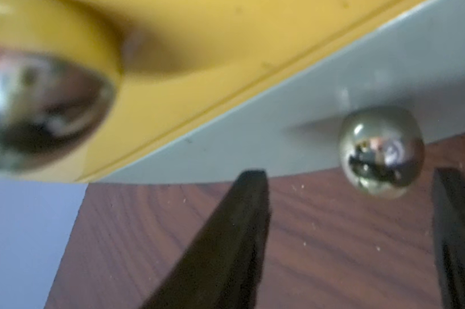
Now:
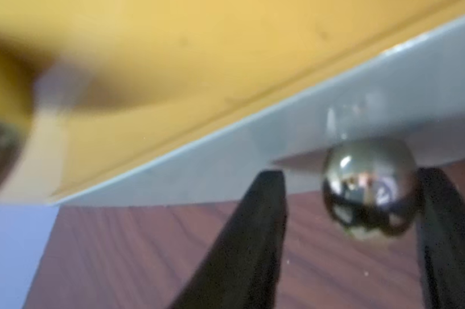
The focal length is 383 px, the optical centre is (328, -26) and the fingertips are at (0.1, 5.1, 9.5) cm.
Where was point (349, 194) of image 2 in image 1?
[362, 156]
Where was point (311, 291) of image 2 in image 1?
[327, 269]
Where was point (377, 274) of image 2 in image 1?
[389, 248]
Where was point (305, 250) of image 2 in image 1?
[321, 231]
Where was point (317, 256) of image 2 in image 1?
[331, 236]
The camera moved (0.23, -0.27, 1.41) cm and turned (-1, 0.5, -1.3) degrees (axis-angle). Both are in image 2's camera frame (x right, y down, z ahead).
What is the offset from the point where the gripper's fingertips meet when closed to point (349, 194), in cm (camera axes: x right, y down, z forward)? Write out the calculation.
Same point in image 1: (362, 156)
Lens distortion: small
With the camera's turn undone = (362, 156) rotated by (1, -0.5, 1.3) degrees = (354, 148)
Disparity in y = 148 - 194 = -46 px
Pixels from centre = 148 - (-26) = 174 px
Depth = (focal length · move down - pixels from centre · move ahead) / disparity = (383 · (-0.27) - 174 · 1.41) / (-46) = (-103.41 - 245.34) / (-46) = -348.75 / (-46) = 7.6 cm
Right of the camera ≈ 0.4 cm
Down from the camera ≈ 4.1 cm
Offset = (right, down, depth) - fingertips = (0.4, 4.1, 7.6) - (0.1, 5.1, 9.5) = (0.3, -1.0, -1.9) cm
Between the fingers? maybe
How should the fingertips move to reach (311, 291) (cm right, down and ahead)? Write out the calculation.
Same point in image 1: (327, 269)
Lens distortion: small
With the camera's turn undone = (327, 269) rotated by (1, -0.5, 1.3) degrees = (317, 258)
Disparity in y = 258 - 291 = -33 px
Pixels from centre = 258 - (-26) = 284 px
Depth = (focal length · move down - pixels from centre · move ahead) / disparity = (383 · (-0.27) - 284 · 1.41) / (-33) = (-103.41 - 400.44) / (-33) = -503.85 / (-33) = 15.3 cm
Right of the camera ≈ -0.7 cm
Down from the camera ≈ 11.9 cm
Offset = (right, down, depth) - fingertips = (-0.7, 11.9, 15.3) - (0.1, 5.1, 9.5) = (-0.8, 6.8, 5.8) cm
Between the fingers? no
